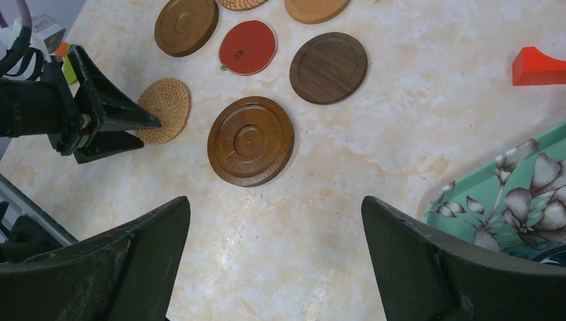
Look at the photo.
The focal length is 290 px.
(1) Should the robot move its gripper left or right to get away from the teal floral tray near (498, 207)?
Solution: left
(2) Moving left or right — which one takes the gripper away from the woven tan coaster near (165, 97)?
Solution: right
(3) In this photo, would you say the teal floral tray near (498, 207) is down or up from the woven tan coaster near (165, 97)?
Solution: down
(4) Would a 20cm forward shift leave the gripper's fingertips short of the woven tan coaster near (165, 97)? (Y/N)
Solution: Y
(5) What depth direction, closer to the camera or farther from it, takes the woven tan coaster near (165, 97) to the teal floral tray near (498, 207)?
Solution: closer
